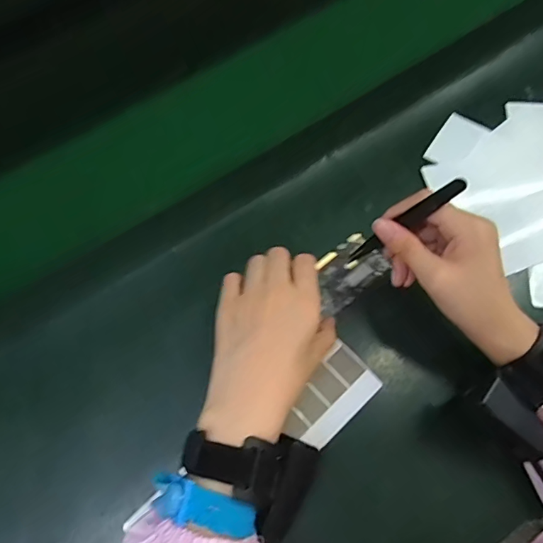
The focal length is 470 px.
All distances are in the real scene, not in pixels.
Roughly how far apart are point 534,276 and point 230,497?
31.6 centimetres

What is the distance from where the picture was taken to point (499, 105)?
48.0 centimetres

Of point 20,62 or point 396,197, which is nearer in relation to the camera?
point 396,197

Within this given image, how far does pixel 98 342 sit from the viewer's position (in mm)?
400

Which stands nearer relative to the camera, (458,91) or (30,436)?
(30,436)

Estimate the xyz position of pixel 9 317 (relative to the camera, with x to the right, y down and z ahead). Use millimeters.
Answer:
(-239, 42, 426)

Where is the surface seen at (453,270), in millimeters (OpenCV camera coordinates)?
(124, -1, 317)

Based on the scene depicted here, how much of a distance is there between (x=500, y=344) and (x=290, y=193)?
22.7cm

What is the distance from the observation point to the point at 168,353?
396mm

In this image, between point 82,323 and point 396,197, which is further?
point 396,197

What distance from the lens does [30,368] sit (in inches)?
15.39

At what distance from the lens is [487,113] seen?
478 mm

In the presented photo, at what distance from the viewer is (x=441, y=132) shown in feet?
1.539

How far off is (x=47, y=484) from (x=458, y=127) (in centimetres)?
48.8

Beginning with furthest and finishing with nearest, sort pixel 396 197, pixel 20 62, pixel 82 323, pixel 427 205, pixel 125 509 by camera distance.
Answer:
pixel 20 62, pixel 396 197, pixel 82 323, pixel 125 509, pixel 427 205

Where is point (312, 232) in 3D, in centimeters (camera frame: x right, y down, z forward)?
(3.9, -3.6, 44.0)

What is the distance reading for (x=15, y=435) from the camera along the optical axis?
0.374m

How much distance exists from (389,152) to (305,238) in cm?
12.2

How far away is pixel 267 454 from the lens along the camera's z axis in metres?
0.280

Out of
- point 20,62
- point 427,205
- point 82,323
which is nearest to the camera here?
point 427,205

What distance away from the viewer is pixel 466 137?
1.543ft

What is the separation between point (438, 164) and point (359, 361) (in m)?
0.215

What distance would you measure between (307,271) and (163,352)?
0.145m
